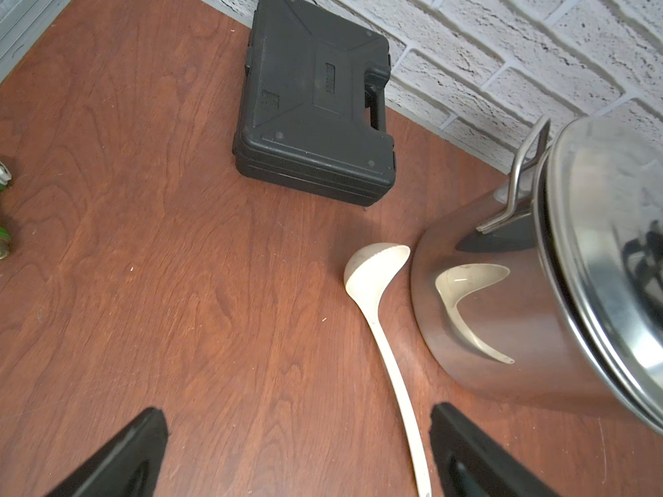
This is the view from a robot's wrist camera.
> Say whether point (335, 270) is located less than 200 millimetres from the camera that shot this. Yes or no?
No.
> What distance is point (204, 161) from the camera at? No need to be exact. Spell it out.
Three hundred eleven millimetres.
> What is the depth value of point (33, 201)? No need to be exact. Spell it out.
Two hundred thirty millimetres.
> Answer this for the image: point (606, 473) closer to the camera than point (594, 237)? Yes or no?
No.
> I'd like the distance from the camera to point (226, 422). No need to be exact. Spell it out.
Two hundred fifty millimetres.
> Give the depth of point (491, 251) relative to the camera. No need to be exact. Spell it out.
Two hundred eighty millimetres.
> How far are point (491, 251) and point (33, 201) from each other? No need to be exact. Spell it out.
Four hundred thirty millimetres.
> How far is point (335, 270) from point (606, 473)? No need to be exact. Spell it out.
Four hundred ninety millimetres.
